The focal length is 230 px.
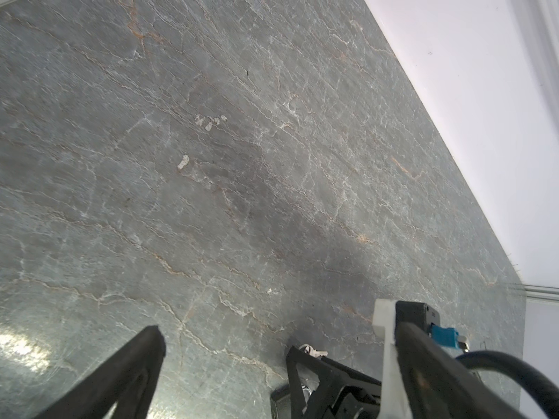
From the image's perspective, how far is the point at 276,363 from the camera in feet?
0.875

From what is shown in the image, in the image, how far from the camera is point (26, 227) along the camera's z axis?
0.171 m

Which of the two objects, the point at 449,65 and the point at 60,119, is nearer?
the point at 60,119

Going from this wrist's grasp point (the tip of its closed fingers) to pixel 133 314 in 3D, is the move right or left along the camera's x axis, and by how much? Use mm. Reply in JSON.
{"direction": "left", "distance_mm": 123}

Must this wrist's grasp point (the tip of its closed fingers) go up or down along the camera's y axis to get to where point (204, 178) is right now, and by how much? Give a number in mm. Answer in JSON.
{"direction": "up", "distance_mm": 81}

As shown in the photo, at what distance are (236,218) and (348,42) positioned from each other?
0.359 metres

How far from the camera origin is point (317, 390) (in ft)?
0.675

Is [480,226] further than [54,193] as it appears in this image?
Yes

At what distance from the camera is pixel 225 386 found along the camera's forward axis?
0.769 ft

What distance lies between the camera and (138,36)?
227 millimetres

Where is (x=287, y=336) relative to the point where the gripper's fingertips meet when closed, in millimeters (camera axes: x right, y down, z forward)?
(12, 89, 183)

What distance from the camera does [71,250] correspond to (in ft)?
0.601

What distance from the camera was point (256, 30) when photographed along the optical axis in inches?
12.06

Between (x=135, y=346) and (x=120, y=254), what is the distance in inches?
5.91

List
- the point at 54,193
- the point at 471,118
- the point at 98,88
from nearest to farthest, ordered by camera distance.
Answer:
the point at 54,193
the point at 98,88
the point at 471,118

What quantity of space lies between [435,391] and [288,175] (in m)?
0.252

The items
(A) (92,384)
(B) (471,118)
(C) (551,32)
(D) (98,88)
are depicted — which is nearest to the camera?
(A) (92,384)

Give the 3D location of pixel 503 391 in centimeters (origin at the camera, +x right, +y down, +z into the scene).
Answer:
(53.0, 40.3, 57.4)

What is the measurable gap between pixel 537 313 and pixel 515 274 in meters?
0.135

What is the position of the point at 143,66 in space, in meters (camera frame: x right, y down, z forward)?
(-0.134, -0.132, 0.226)

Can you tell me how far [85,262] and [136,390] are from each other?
0.152 m

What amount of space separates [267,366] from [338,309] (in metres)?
0.118

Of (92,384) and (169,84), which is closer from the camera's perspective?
(92,384)

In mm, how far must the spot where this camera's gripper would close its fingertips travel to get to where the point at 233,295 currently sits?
164

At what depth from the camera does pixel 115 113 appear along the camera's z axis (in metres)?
0.210

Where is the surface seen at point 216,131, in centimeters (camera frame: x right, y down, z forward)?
(-7.1, -8.1, 25.9)

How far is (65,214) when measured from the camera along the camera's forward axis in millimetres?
183
